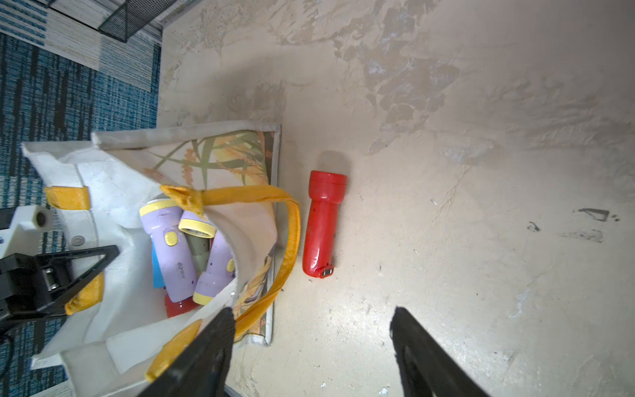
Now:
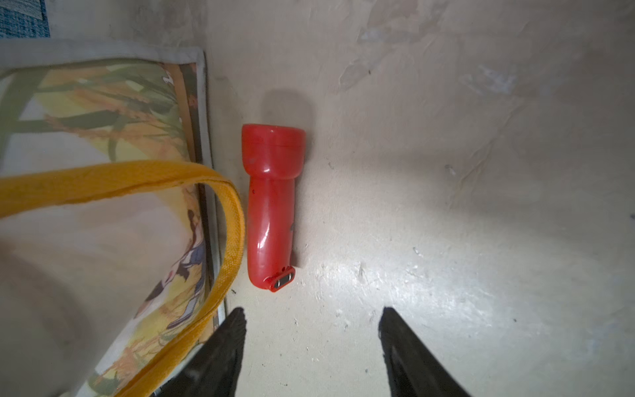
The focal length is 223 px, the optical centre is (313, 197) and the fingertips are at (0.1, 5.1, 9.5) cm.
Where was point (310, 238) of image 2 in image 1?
[345, 246]
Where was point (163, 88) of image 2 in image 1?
[259, 147]
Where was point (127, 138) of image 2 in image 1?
[248, 174]
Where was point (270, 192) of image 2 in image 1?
[324, 211]
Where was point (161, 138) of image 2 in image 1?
[261, 175]
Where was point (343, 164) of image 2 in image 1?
[369, 197]
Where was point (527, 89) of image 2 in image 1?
[470, 161]
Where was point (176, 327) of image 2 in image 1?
[248, 303]
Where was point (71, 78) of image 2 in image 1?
[223, 141]
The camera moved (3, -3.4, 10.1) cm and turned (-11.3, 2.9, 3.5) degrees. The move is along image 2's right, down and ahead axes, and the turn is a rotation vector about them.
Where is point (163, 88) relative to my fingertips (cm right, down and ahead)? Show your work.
Match in image 1: (259, 147)
Lens distortion: small
With the camera's turn undone = (259, 147) rotated by (11.3, -2.9, -3.5) degrees = (238, 101)
Disparity in x = 238 − 163 = 75 px
Pixels from centre = 238 − 313 = -75 px
Depth = (focal length × move right − pixels from centre × move ahead) ÷ disparity = (223 × 3 − (-75) × 10.1) ÷ 75 = (669 − (-757.5)) ÷ 75 = 1426.5 ÷ 75 = 19.0 cm
Right of the camera ≈ -12.8 cm
Down from the camera ≈ -8.7 cm
Offset = (right, down, depth) − fingertips = (-12.8, -8.7, 19.0) − (0.1, 5.1, 9.5) = (-12.9, -13.8, 9.5) cm
Between the fingers? no
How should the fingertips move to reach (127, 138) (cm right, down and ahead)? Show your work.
Match in image 1: (248, 174)
Lens distortion: small
With the camera's turn undone = (248, 174) rotated by (11.3, -2.9, -3.5) degrees = (230, 132)
Disparity in x = 230 − 127 = 103 px
Pixels from centre = 230 − 313 = -83 px
Depth = (focal length × move right − pixels from centre × move ahead) ÷ disparity = (223 × 3 − (-83) × 10.1) ÷ 103 = (669 − (-838.3)) ÷ 103 = 1507.3 ÷ 103 = 14.6 cm
Right of the camera ≈ -12.2 cm
Down from the camera ≈ -3.6 cm
Offset = (right, down, depth) − fingertips = (-12.2, -3.6, 14.6) − (0.1, 5.1, 9.5) = (-12.3, -8.7, 5.1) cm
Between the fingers? no
